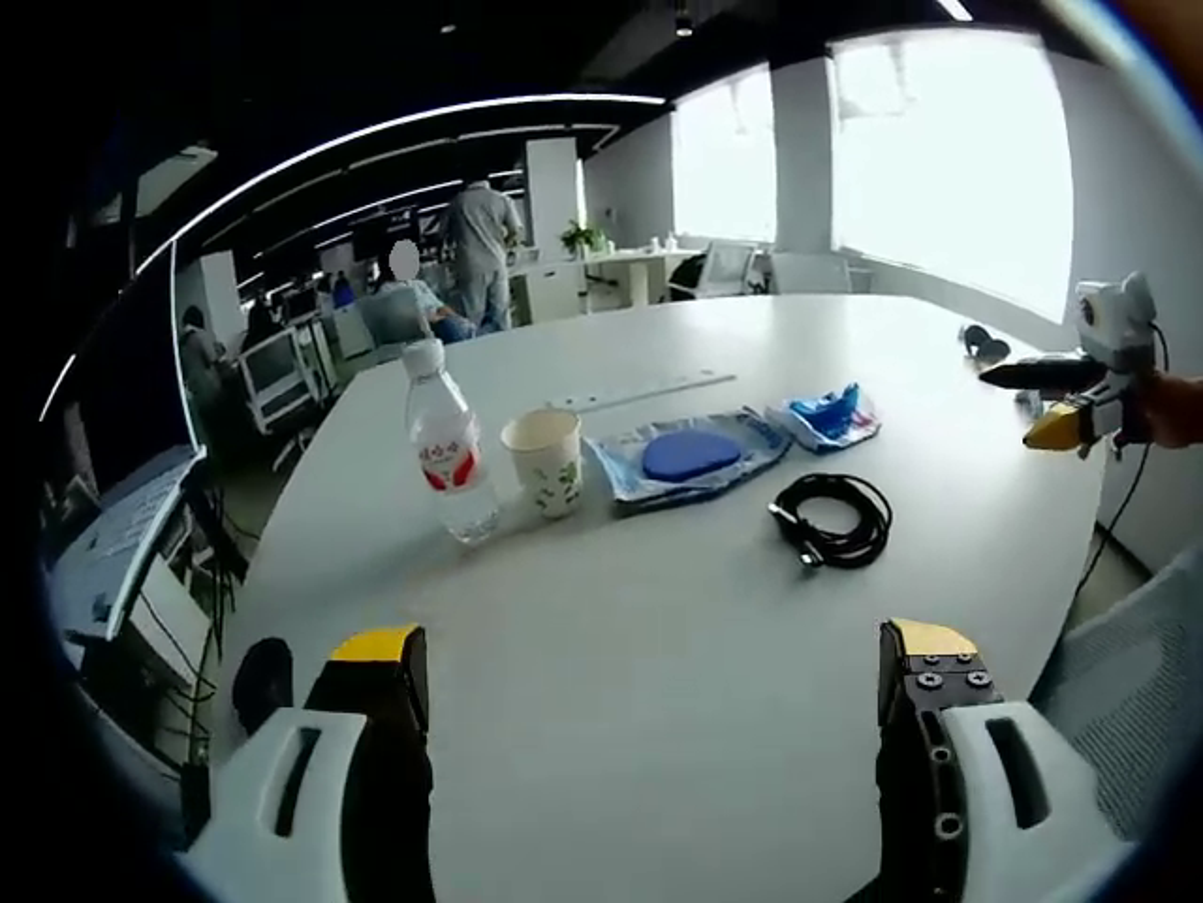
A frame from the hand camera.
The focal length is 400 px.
Operator: Give an estimate of the overall length of the paper cup. Tell me briefly.
Robot: About 9.5 cm.
Operator: Of the paper cup and the long pale strip, which sits deeper in the scene? Tell me briefly.
Robot: The long pale strip, I'd say.
Operator: Distance, the smaller blue packet located at [826, 418] to the paper cup located at [547, 461]? Answer in a sentence.
Robot: That's roughly 33.7 cm.
Operator: Tell me the width of the paper cup in the real world. Tell me briefly.
Robot: 5.6 cm, roughly.
Operator: Check which of the white table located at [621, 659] and the smaller blue packet is farther from the camera. Answer in a sentence.
Robot: The more distant is the smaller blue packet.
